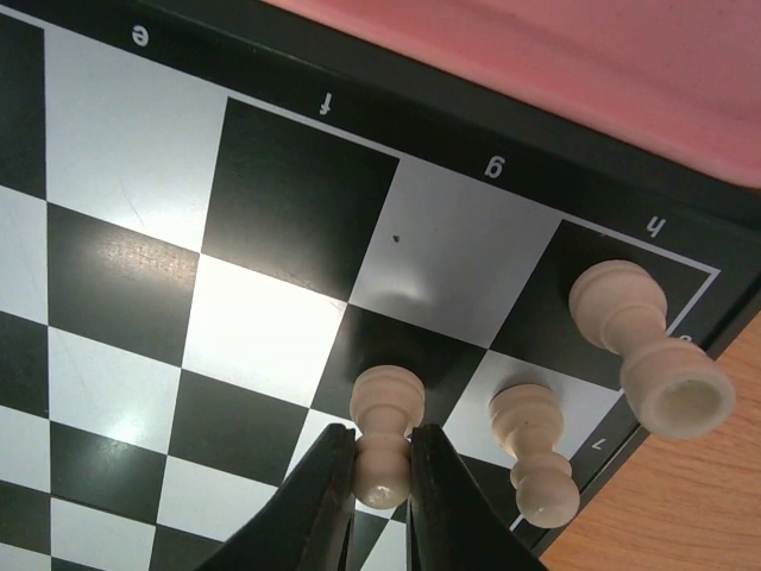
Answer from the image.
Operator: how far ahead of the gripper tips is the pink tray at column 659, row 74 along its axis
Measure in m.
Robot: Approx. 0.023 m
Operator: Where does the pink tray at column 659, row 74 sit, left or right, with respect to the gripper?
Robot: Right
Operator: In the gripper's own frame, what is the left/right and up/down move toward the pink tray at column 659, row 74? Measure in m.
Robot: 0.050 m to the right and 0.070 m up
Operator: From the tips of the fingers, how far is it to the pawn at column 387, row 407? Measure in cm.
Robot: Approx. 0.9 cm
